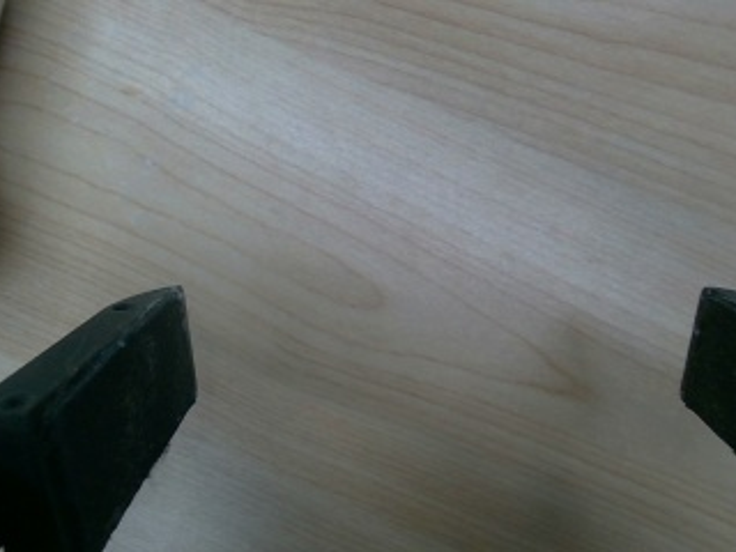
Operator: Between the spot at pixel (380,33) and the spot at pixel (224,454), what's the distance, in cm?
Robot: 10.3 cm
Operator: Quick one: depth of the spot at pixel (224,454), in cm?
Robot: 11.0 cm
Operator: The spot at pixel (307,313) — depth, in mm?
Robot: 113 mm
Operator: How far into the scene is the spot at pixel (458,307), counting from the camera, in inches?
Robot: 4.4 in
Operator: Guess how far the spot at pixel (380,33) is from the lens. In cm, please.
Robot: 12.0 cm
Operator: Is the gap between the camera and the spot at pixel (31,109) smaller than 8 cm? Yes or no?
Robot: no
